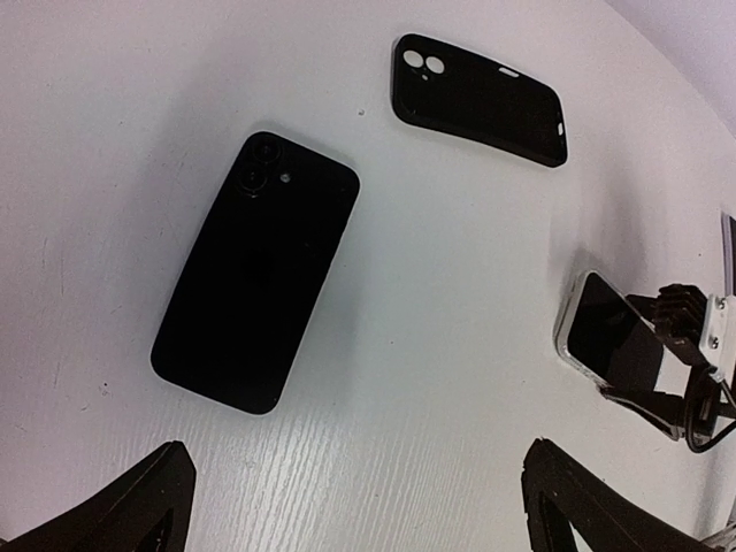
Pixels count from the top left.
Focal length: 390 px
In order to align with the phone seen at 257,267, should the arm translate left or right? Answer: left
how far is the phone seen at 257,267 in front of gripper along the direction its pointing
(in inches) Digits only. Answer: 4.8
